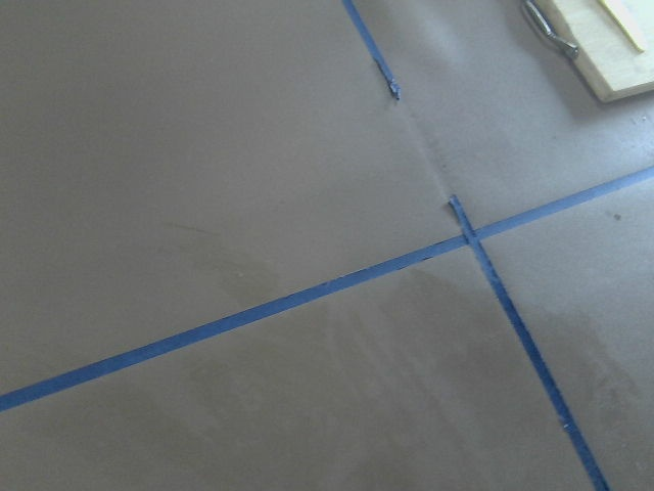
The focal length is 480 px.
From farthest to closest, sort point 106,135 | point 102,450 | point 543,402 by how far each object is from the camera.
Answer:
point 106,135 > point 543,402 > point 102,450

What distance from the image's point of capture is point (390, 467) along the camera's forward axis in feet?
1.07

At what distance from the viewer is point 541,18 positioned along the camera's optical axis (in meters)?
0.52

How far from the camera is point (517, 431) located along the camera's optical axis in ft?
1.14

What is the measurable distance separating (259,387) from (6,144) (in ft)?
0.90

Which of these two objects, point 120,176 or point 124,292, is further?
point 120,176

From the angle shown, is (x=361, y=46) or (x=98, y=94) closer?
(x=98, y=94)

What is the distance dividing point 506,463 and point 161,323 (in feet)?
0.87

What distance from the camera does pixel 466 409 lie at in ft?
1.14

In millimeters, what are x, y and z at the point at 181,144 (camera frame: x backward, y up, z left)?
(-397, 86, 122)

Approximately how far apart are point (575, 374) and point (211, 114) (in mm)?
369

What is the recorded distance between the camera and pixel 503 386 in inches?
14.16

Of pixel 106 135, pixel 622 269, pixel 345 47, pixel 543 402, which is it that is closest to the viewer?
pixel 543 402

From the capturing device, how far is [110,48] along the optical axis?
423 mm

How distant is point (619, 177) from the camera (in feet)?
1.50

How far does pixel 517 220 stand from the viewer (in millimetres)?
420

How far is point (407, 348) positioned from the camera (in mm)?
359

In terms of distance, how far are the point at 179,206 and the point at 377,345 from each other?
0.19m

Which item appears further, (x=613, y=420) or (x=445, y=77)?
(x=445, y=77)

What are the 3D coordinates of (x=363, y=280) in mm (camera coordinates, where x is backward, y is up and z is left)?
(-375, -26, -28)

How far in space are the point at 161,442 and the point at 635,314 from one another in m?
0.39

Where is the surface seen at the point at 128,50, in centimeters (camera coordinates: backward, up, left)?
(-42.5, 17.7, 17.9)

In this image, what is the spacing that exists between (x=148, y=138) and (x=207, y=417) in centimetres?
22.9
